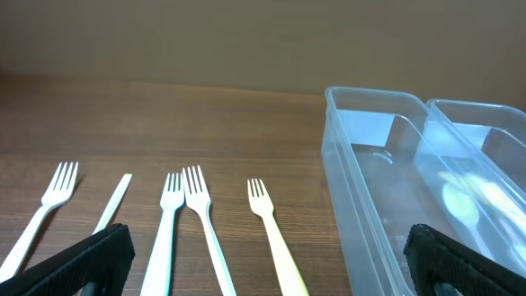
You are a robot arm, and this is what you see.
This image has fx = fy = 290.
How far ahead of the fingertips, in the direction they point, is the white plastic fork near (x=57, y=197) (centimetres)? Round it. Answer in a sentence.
Ignoring sideways offset, the white plastic fork near (x=57, y=197) is ahead of the fingertips along the approach axis by 19 centimetres.
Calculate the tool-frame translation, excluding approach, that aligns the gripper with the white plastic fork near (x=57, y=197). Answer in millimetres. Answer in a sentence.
The in-plane displacement from the gripper axis to the white plastic fork near (x=57, y=197) amounts to 239 millimetres left and 132 millimetres down.
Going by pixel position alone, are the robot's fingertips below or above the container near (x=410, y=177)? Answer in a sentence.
In the image, the robot's fingertips are below the container near (x=410, y=177).
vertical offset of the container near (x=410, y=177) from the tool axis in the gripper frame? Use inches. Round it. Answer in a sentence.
In the tool frame, the vertical correction needed to align with the container near (x=410, y=177) is 6 inches down.
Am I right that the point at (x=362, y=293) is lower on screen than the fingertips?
Yes.
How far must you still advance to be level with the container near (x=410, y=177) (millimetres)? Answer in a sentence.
The container near (x=410, y=177) lies ahead of the gripper tips, along the gripper axis, by 269 millimetres.
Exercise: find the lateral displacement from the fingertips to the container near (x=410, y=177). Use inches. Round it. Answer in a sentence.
To be in line with the container near (x=410, y=177), the fingertips should slide 8 inches right.
